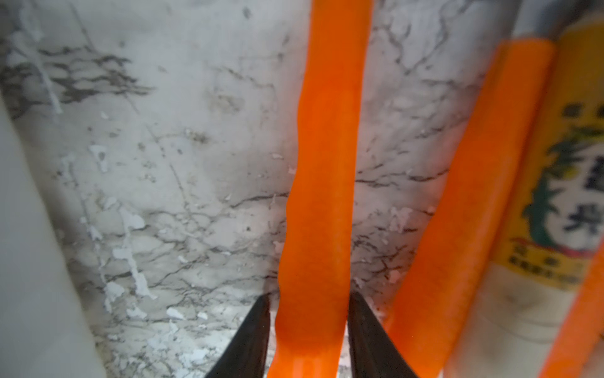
**Question:** To find the orange handle near column 433, row 300 in a copy of this photo flipped top-to-bottom, should you look on the left or right?
**Answer:** right

**Question:** To separate the orange handle near column 433, row 300 from the orange-handled sickle near column 319, row 339 by inserting the gripper between them, on which side of the orange handle near column 433, row 300 does it enter in the image, left or right?
**Answer:** left

